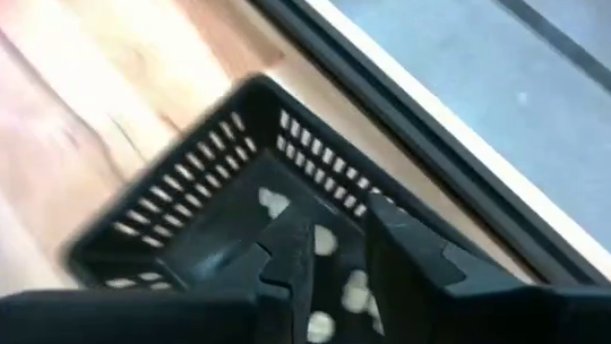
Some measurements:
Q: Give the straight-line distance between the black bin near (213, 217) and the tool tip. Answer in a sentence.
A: The black bin near (213, 217) is located 4 inches from the end effector's fingertips.
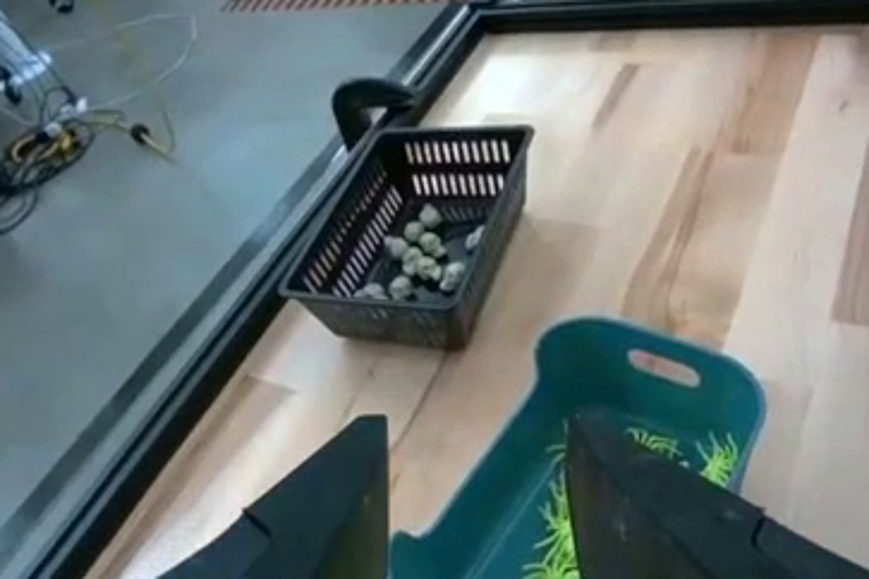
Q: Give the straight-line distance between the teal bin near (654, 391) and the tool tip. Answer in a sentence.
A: The teal bin near (654, 391) is located 10 inches from the end effector's fingertips.
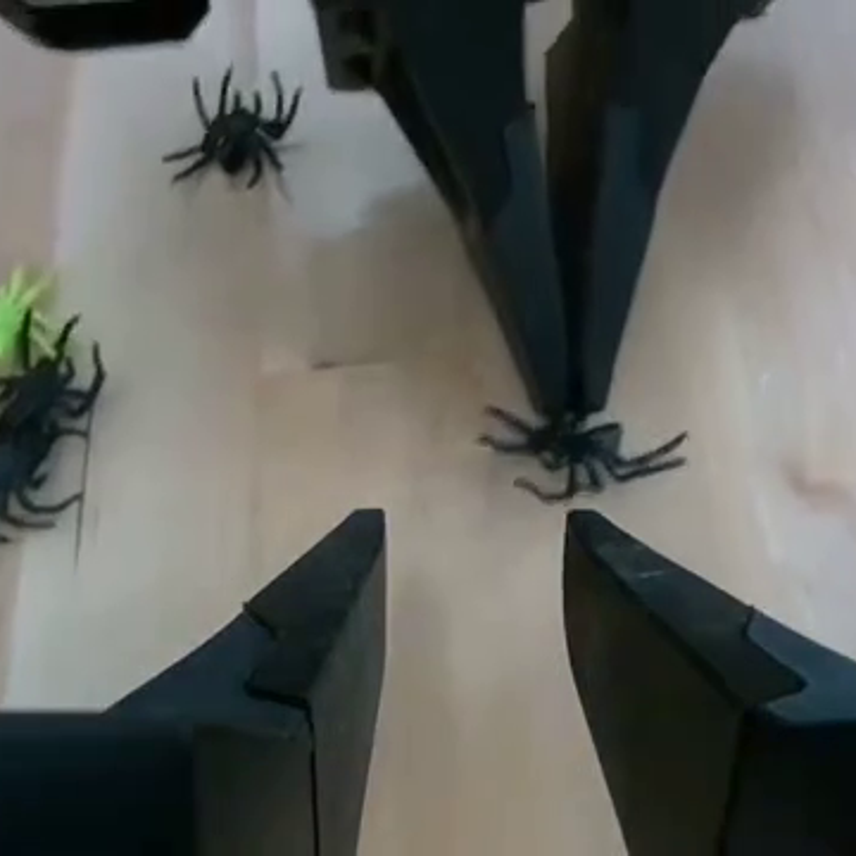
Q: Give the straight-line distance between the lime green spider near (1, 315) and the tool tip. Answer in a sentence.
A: The lime green spider near (1, 315) is located 5 inches from the end effector's fingertips.
